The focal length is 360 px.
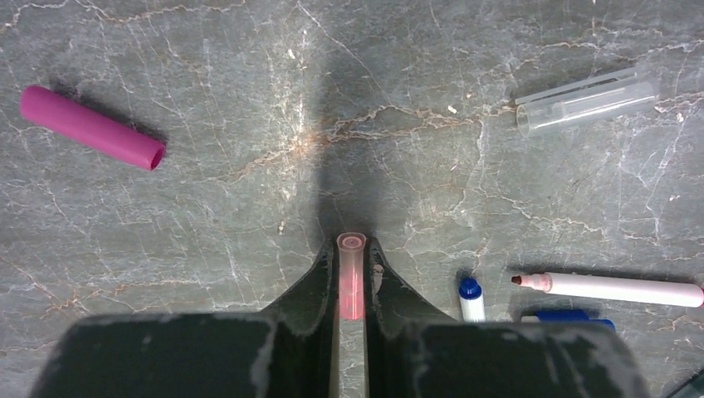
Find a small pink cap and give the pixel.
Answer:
(352, 286)

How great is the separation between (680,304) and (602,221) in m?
0.057

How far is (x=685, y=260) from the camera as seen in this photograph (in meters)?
0.153

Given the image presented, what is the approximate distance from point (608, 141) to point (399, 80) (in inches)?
3.11

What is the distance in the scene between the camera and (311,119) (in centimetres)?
12.5

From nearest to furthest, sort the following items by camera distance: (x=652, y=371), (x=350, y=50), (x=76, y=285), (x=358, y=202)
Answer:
(x=350, y=50) → (x=358, y=202) → (x=76, y=285) → (x=652, y=371)

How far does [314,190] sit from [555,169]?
0.300 feet

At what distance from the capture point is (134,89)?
0.396 feet

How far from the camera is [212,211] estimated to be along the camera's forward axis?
14.4cm

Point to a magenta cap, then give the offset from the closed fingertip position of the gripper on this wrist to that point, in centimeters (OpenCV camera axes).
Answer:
(90, 127), offset (-8.7, -4.3, -3.1)

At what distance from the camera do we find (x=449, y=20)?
110mm

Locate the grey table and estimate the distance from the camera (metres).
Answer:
[249, 206], 0.143 metres

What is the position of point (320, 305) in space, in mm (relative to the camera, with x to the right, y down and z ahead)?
(-8, 23, 80)

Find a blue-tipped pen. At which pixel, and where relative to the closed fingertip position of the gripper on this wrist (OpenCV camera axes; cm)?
(471, 298), offset (5.1, 2.4, 0.4)

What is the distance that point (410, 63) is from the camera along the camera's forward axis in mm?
116

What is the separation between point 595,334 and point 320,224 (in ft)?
0.390

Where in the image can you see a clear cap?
(585, 101)

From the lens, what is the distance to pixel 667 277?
0.158 meters

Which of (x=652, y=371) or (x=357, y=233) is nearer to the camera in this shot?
(x=357, y=233)

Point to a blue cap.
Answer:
(569, 316)

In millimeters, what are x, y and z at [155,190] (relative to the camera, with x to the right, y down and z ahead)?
(-79, -4, 140)

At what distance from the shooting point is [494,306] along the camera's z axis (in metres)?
0.167

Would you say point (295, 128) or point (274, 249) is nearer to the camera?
point (295, 128)
